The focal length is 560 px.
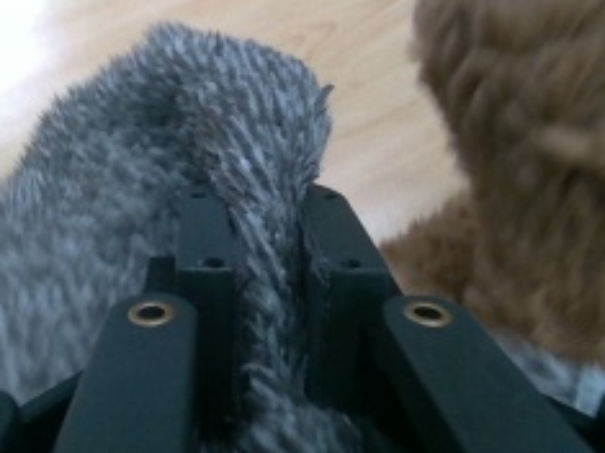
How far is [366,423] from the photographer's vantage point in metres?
0.08

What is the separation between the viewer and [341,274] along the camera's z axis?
0.273 feet

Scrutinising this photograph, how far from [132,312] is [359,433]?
0.124 feet

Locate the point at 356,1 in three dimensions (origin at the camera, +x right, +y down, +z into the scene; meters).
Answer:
(0.033, -0.144, 0.368)

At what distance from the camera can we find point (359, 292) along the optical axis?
84mm

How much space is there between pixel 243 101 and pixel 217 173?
0.68 inches

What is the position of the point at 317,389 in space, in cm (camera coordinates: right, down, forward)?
(0.2, 2.5, 8.6)

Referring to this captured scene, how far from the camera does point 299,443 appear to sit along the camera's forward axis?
81 mm

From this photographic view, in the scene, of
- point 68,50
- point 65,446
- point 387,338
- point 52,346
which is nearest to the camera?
point 65,446

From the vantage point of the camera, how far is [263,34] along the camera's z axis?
328 mm

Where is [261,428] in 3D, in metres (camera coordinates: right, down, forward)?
(-0.006, 0.030, 0.083)

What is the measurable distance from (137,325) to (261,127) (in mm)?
52

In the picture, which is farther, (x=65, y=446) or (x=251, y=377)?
(x=251, y=377)

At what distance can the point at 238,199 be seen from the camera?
100 mm

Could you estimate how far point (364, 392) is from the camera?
0.08m

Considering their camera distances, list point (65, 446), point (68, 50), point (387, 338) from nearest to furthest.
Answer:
point (65, 446) < point (387, 338) < point (68, 50)

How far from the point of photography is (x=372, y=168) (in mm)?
286

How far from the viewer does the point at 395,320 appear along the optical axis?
7.7 cm

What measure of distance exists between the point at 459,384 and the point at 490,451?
0.034 feet

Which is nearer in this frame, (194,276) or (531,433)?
(531,433)

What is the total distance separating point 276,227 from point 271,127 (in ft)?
0.07

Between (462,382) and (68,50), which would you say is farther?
(68,50)
